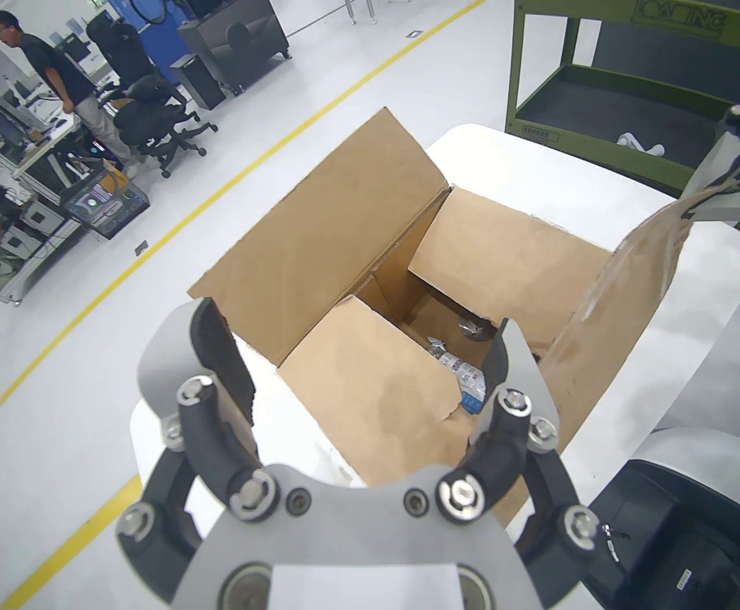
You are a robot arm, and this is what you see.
true distance point (x=388, y=68) to point (x=393, y=598)	2.89 m
true distance point (x=596, y=151) to point (x=262, y=197)	1.72 m
true distance point (x=489, y=41) to point (x=401, y=369)	2.79 m
point (x=489, y=41) depth from viewpoint	1.92 m
camera depth of point (x=111, y=334)	1.65 m
point (x=401, y=369) observed depth	0.26 m
